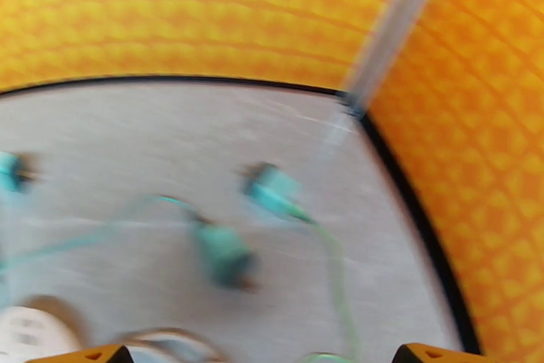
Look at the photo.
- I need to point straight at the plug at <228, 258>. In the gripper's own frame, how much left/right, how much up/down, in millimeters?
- 30 millimeters left / 68 millimeters down
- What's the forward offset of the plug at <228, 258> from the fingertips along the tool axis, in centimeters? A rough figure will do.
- 14 centimeters
